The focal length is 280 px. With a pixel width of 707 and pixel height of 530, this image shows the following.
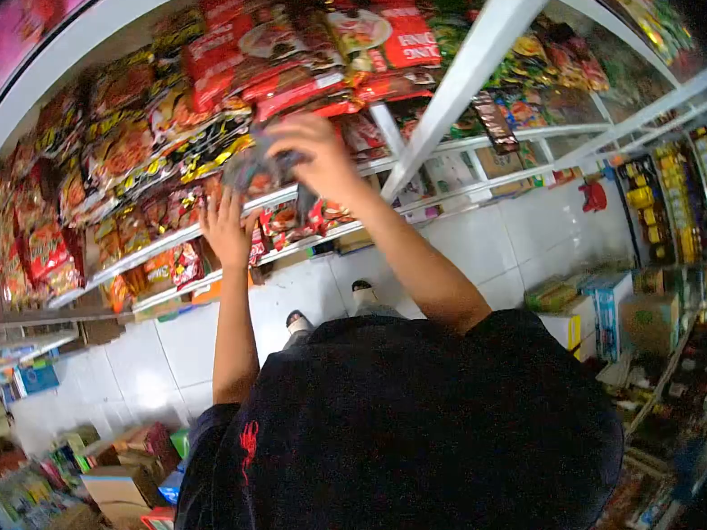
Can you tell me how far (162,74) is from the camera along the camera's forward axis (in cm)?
27.3

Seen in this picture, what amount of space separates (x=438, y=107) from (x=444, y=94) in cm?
2.2

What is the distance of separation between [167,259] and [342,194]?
0.666 m

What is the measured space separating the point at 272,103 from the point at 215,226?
204 mm

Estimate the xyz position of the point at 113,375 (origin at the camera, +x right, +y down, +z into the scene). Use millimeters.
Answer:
(-1412, 660, 1076)

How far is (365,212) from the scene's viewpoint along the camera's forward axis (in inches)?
12.15

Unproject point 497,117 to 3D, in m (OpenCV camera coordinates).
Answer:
(0.297, -0.298, 0.449)

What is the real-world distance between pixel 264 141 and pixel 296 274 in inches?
39.49

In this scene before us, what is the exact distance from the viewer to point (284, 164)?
0.929 feet

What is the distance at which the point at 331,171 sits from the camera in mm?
291

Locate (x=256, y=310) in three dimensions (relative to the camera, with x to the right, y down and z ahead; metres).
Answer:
(-0.456, 0.213, 1.241)

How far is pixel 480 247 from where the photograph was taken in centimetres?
145.1

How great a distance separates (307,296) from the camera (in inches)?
49.11

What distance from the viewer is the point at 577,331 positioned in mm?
880

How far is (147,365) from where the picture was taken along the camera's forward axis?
1.132 meters

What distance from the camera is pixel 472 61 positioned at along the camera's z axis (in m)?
0.176
